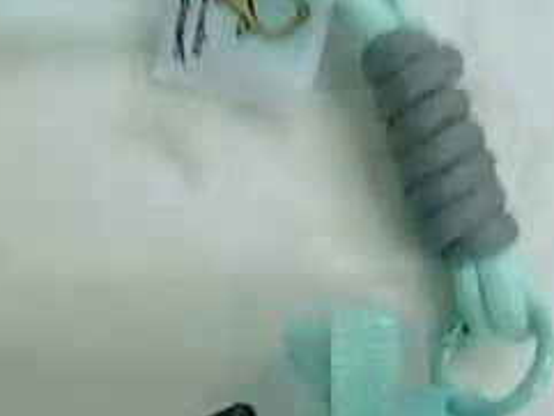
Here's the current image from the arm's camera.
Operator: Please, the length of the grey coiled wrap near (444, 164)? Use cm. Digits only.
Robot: 4.4
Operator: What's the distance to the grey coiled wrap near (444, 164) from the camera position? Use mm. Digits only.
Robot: 190
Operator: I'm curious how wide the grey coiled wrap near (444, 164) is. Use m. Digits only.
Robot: 0.017
